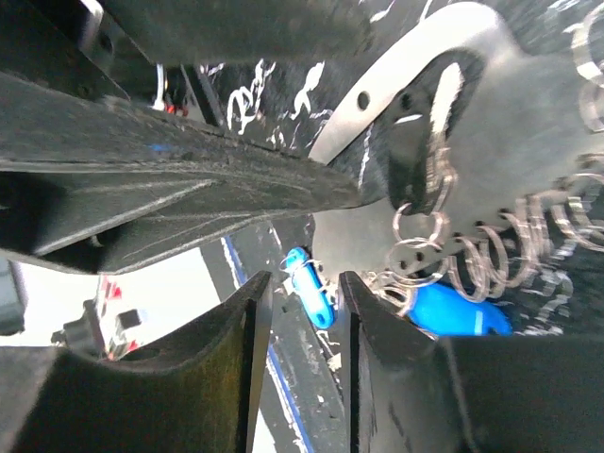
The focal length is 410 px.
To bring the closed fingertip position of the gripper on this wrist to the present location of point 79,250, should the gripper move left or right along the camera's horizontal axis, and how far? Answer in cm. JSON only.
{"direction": "left", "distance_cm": 6.0}

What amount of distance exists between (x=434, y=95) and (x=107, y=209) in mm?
114

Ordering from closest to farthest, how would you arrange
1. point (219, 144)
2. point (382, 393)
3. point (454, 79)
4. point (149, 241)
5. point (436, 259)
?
1. point (382, 393)
2. point (219, 144)
3. point (149, 241)
4. point (454, 79)
5. point (436, 259)

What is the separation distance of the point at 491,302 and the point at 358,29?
0.10m

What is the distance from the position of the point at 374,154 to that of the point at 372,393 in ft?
0.40

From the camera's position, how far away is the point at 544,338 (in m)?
0.03

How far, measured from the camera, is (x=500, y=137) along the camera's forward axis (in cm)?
12.9

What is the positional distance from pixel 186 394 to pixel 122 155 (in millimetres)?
44

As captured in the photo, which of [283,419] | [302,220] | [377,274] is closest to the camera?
[377,274]

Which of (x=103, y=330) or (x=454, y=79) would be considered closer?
(x=454, y=79)

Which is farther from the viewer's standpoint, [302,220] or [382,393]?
[302,220]

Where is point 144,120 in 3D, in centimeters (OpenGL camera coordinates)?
(-2.9, 2.0, -7.9)

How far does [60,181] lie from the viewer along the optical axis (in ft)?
0.33

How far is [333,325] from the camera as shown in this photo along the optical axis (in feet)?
0.75

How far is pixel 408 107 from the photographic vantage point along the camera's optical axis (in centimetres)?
15.7

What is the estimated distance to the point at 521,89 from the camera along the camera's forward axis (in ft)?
0.40

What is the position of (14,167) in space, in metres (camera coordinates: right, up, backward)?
(-0.048, 0.010, -0.070)

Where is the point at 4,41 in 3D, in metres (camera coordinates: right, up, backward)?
(-0.070, 0.044, -0.100)

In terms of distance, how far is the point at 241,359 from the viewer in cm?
10.4

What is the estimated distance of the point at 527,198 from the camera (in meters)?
0.13

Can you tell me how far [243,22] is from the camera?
0.366 ft

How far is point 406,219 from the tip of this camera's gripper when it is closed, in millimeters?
52

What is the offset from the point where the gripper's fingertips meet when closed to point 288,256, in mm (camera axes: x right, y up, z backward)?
(-8, 1, -95)

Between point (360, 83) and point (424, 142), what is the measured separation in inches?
1.62

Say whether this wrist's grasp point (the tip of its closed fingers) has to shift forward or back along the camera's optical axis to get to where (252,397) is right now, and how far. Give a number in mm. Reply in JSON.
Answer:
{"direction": "back", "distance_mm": 28}

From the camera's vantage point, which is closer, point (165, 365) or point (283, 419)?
point (165, 365)

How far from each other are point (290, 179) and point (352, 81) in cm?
10.7
